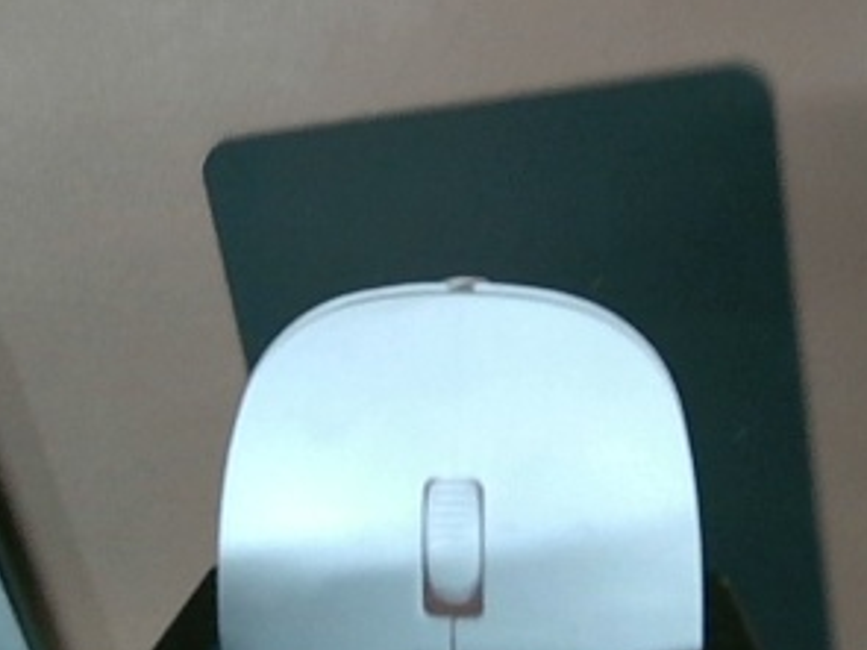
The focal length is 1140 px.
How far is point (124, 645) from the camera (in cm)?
37.0
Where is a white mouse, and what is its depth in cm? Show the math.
Location: (459, 586)
Edges: (221, 601), (700, 601)
Size in pixels = 700 − 221 = 479 px
True size ≈ 5.8 cm
Depth = focal length × true size / size in pixels = 1140 × 5.8 / 479 = 13.8 cm
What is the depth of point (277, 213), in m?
0.330
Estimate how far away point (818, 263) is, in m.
0.320
